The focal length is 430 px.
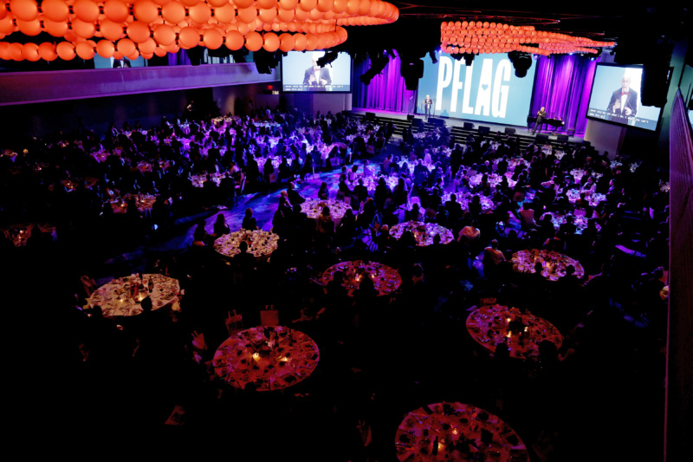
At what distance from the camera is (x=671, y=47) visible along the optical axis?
7375 mm

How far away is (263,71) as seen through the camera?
10.8m

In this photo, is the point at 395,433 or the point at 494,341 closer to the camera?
the point at 395,433

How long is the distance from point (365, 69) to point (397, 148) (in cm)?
895

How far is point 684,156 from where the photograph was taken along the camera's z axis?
10.6 ft

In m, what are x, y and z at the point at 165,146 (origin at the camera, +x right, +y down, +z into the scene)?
(-5.83, -2.73, 13.70)

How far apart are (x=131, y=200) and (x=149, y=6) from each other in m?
7.74

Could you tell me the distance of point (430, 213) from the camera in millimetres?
9750

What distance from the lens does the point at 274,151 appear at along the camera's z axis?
16109mm

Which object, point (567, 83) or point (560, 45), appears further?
point (567, 83)

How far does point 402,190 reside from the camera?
34.5 ft

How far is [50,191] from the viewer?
9.70m

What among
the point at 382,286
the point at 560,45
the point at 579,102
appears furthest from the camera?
the point at 579,102

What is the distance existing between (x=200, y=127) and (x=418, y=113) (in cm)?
1285

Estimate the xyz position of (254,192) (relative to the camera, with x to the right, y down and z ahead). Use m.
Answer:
(-2.92, -1.21, 13.52)

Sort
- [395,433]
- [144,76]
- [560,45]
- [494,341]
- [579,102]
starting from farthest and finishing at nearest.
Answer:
[579,102]
[144,76]
[560,45]
[494,341]
[395,433]

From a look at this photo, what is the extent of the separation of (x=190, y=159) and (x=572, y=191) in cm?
1159

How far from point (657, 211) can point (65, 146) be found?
16.9 metres

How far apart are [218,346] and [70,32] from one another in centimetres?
404

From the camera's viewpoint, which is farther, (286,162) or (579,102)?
(579,102)

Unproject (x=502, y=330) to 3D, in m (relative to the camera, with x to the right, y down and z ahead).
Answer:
(2.07, 1.32, 5.65)

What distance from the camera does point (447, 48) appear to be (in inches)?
404

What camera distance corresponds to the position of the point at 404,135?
1806 cm
